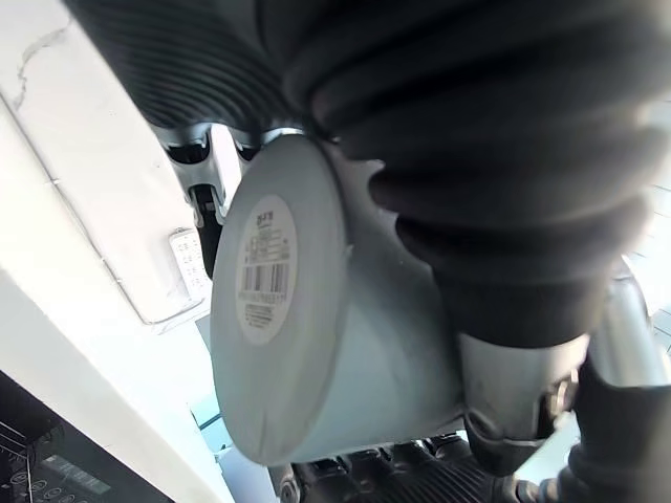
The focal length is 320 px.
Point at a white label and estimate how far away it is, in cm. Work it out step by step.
Position in the image: (268, 250)
Opposite edges: (263, 343), (270, 195)
Span in the image = sqrt((270 - 263)^2 + (343 - 195)^2) = 148 px
Physical span ≈ 3.9 cm
Depth = focal length * physical span / span in the image = 320 * 3.9 / 148 = 8.4 cm
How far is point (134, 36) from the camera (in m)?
0.065
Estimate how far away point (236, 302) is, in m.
0.095
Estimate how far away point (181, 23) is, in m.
0.060
